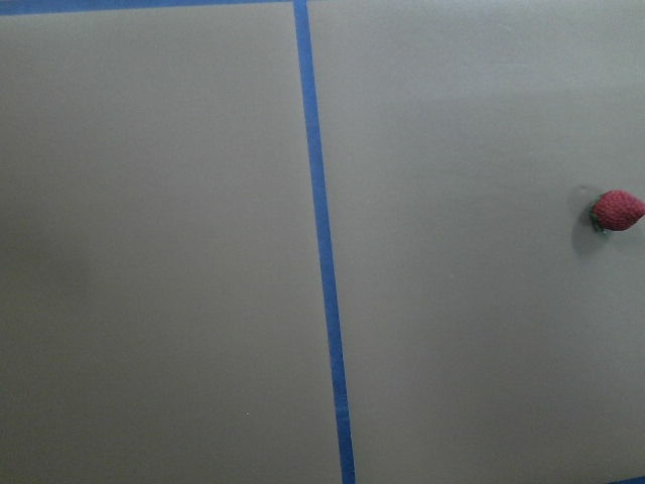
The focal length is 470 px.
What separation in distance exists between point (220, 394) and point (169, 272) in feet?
0.300

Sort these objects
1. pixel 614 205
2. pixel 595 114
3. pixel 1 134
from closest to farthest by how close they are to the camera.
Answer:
pixel 1 134 < pixel 614 205 < pixel 595 114

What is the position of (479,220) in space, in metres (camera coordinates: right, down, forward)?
(0.116, -0.018, 0.349)

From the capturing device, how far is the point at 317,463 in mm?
334

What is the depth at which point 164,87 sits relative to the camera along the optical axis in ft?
1.053

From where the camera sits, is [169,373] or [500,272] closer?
[169,373]

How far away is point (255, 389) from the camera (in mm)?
329

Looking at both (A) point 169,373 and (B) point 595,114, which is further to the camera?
(B) point 595,114

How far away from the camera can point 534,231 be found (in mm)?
355

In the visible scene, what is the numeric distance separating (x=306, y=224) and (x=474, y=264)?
12.8cm

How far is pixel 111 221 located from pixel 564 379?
351mm

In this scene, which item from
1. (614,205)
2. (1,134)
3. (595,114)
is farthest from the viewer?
(595,114)

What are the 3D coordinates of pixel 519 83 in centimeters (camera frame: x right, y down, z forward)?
(14.8, -12.2, 35.3)

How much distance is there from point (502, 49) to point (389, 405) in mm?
277

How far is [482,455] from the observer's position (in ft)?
1.147

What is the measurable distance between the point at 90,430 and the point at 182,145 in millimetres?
203

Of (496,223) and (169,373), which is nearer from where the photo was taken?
(169,373)

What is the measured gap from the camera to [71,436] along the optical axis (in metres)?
0.314

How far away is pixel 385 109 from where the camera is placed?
1.115ft

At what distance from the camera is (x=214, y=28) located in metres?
0.325

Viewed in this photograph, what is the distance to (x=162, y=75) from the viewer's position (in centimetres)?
32.1

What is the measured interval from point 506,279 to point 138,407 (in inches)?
10.96

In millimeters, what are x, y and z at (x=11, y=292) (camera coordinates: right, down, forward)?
(-206, 32, 309)
